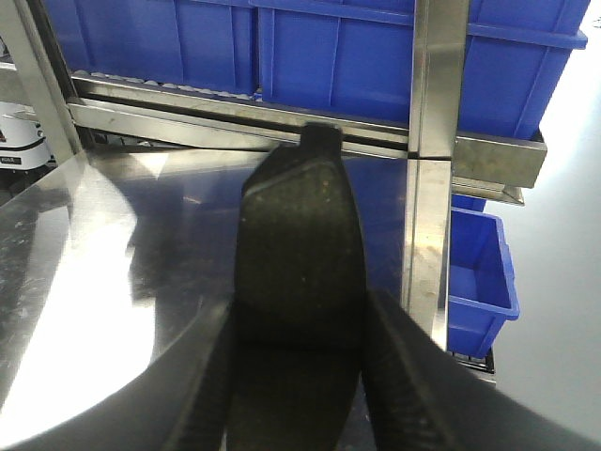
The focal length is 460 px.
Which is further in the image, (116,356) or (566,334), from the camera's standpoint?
(566,334)

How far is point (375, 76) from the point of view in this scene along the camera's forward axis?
2.328 ft

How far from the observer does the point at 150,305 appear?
46.6 cm

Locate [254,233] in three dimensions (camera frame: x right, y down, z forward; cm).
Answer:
(-1.0, 0.5, 10.7)

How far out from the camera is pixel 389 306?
10.6 centimetres

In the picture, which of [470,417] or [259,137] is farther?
[259,137]

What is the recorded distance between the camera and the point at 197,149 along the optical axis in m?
0.76

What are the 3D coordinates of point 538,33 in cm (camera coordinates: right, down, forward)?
(31.8, -23.6, 62.0)

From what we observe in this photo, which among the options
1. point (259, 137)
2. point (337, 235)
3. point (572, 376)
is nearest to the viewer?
point (337, 235)

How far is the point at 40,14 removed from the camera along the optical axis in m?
0.71

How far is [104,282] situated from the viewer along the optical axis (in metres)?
0.50

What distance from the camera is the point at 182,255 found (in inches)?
20.81

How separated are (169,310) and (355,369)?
0.38 metres

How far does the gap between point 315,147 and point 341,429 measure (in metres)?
0.07

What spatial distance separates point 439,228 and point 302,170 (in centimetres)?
45.2

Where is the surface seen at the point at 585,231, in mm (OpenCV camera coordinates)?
(1049, 76, 1711)

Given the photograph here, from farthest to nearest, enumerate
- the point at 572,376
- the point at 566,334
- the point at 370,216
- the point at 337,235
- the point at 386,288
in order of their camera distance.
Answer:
the point at 566,334 → the point at 572,376 → the point at 370,216 → the point at 386,288 → the point at 337,235

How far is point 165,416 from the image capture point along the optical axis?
6.7 centimetres

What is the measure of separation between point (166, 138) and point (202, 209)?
0.728 ft

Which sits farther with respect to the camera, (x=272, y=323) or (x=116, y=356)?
(x=116, y=356)

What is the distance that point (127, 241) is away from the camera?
0.56 meters

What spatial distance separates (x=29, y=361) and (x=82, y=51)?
63.1 cm

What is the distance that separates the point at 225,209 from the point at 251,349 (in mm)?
493
